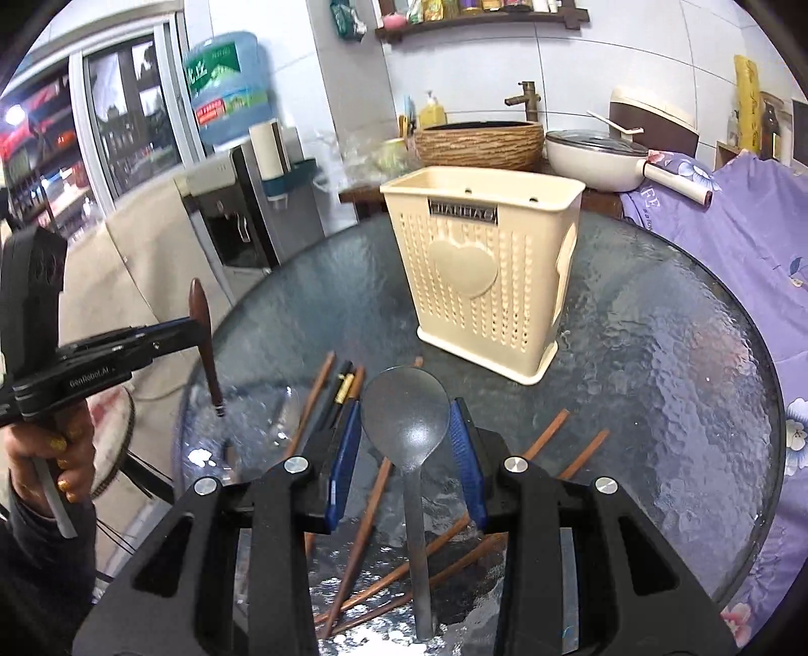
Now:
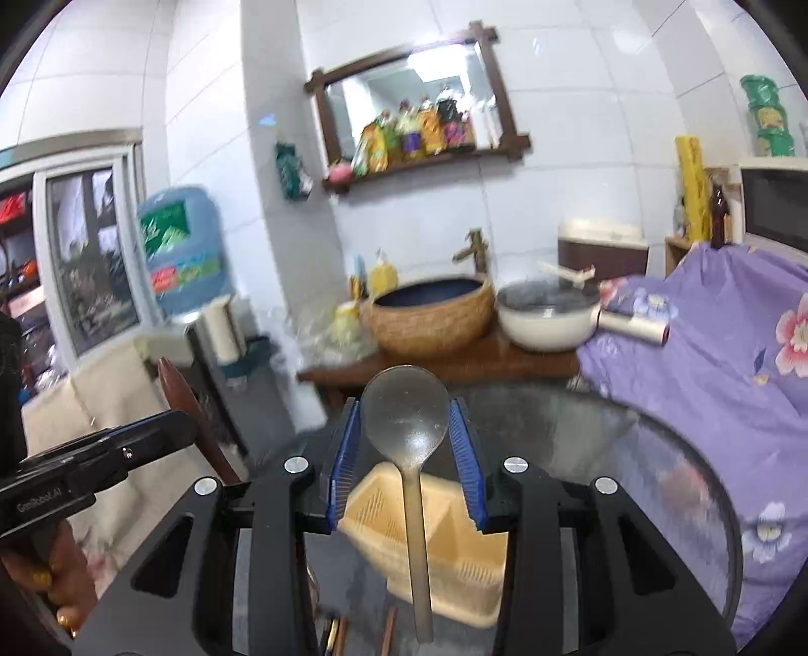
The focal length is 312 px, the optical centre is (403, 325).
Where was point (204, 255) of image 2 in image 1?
[253, 87]
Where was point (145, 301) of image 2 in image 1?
[188, 142]
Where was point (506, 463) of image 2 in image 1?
on the gripper
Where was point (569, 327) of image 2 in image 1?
[615, 167]
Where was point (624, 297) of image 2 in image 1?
[670, 161]
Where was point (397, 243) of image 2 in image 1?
[449, 87]
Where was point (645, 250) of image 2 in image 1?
[695, 134]
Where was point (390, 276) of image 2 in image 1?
[440, 115]
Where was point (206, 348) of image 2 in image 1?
[251, 166]
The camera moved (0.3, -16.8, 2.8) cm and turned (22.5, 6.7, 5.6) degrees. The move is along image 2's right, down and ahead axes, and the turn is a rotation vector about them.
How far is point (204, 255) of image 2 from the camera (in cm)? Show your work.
Match in image 1: (253, 87)
Lens distortion: too large to triangulate
Depth ≈ 79.6 cm
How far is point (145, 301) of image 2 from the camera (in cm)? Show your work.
Match in image 1: (188, 142)
Lens distortion: too large to triangulate
Depth ≈ 85.8 cm
